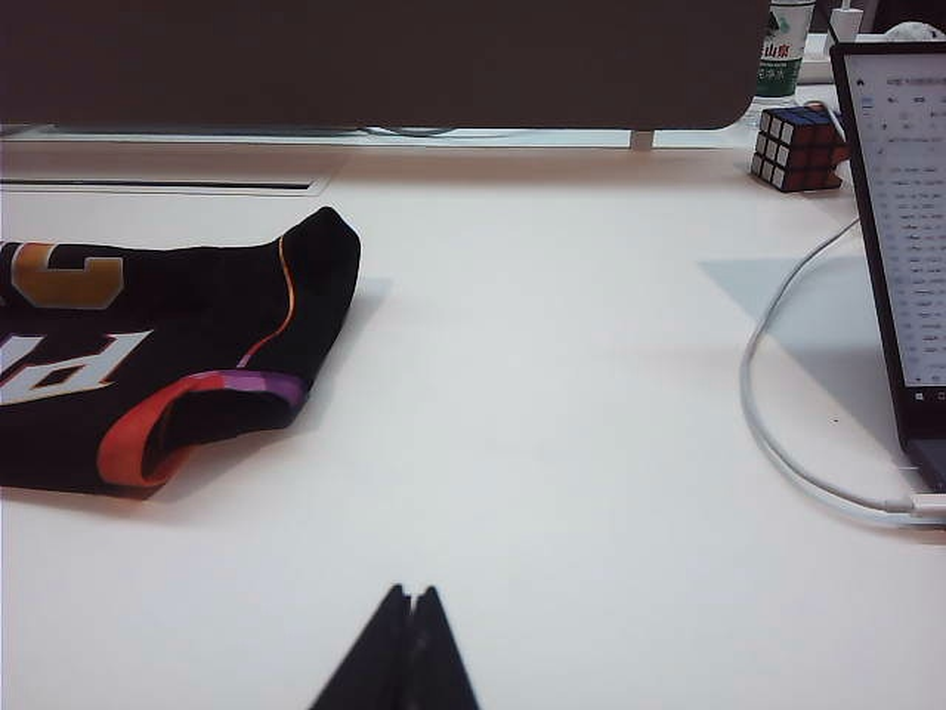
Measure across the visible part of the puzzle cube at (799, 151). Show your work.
Actual span ≈ 8.2 cm
Endpoints: (799, 107), (799, 190)
Span in the image = 190 - 107 = 83 px
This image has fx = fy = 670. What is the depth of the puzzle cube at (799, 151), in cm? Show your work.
Depth = focal length · actual span / span in the image = 670 · 8.2 / 83 = 66.2 cm
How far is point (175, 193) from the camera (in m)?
0.618
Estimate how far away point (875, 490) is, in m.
0.306
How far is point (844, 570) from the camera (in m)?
0.267
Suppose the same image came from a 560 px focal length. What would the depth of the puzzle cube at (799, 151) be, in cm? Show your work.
Depth = focal length · actual span / span in the image = 560 · 8.2 / 83 = 55.3 cm
